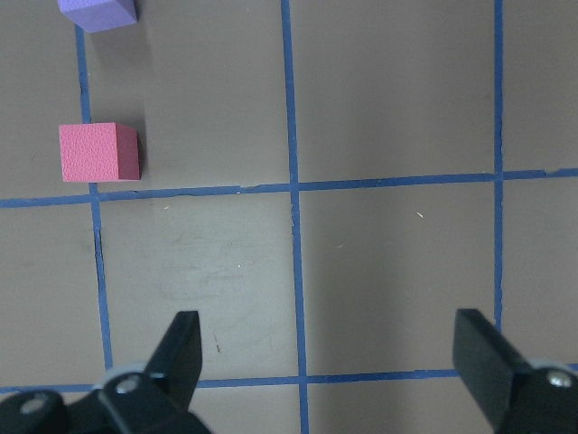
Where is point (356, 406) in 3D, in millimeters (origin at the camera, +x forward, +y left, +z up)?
(520, -74, -235)

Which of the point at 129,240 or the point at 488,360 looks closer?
the point at 488,360

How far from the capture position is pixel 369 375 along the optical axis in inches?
20.33

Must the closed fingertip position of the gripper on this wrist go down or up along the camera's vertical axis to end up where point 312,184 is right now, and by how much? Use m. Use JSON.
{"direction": "up", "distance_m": 0.075}

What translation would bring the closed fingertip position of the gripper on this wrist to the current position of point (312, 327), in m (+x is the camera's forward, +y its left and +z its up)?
(0.353, -0.008, -0.097)

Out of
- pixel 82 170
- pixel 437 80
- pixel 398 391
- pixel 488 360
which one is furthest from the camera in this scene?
pixel 398 391

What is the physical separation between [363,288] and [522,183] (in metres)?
0.222

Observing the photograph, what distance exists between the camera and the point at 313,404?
0.521 metres

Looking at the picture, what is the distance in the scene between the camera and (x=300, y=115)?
0.489m

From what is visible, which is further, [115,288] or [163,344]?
[115,288]

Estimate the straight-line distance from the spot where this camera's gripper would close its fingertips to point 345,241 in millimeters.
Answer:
346

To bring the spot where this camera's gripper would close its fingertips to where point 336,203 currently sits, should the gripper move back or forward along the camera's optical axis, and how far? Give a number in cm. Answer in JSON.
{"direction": "forward", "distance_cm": 33.8}

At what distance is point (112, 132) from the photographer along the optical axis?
43.6cm

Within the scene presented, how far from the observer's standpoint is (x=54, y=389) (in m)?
0.524

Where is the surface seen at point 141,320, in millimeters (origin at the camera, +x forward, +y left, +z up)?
(514, 189, -128)

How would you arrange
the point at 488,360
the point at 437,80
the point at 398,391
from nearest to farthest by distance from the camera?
the point at 488,360, the point at 437,80, the point at 398,391

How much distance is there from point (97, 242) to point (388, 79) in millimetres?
393

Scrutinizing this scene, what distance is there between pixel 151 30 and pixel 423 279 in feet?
1.410

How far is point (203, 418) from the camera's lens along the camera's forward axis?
0.525m

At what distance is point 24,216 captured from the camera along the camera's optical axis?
504mm

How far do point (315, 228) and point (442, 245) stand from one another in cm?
15.1

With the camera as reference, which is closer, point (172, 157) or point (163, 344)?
point (163, 344)

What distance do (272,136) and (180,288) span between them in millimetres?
213

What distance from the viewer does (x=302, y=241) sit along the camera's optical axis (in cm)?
50.2

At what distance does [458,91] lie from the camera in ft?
1.587

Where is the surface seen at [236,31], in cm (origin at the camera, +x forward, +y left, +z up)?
(48.2, 6.9, 21.0)

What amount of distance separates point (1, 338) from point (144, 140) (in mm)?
305
